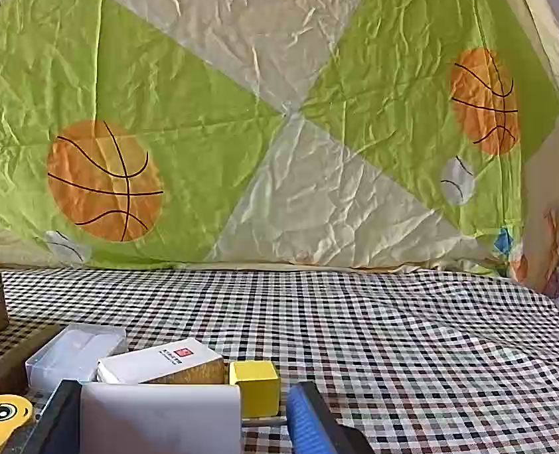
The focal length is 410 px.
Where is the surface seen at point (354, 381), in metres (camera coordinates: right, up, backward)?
(0.060, -0.111, -0.284)

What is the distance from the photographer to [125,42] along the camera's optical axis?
0.452 metres

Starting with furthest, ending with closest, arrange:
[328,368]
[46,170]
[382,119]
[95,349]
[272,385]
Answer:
1. [382,119]
2. [46,170]
3. [328,368]
4. [95,349]
5. [272,385]

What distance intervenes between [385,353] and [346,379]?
61mm

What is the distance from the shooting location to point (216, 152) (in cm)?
49.3

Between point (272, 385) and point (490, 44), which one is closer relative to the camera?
point (272, 385)

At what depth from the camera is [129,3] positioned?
1.459 ft

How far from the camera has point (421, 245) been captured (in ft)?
1.806

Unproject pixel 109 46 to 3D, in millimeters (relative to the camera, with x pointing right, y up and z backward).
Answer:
(-200, 237, -449)

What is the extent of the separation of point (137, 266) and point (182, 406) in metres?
0.448

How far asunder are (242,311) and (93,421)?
32.2 cm

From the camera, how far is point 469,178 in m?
0.545

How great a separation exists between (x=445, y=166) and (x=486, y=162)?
0.072 meters

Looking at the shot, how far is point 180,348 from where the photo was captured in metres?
0.268

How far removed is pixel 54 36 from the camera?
432mm

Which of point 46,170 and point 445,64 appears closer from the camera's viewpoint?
point 46,170

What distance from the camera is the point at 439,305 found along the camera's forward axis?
44.3 cm

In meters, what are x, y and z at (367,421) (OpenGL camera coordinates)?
(0.061, -0.120, -0.235)

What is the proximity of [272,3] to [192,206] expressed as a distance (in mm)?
288

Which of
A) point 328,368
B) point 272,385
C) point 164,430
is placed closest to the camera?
point 164,430

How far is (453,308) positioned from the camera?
43.9 cm

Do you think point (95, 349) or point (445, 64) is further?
point (445, 64)

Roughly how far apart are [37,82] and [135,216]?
225mm
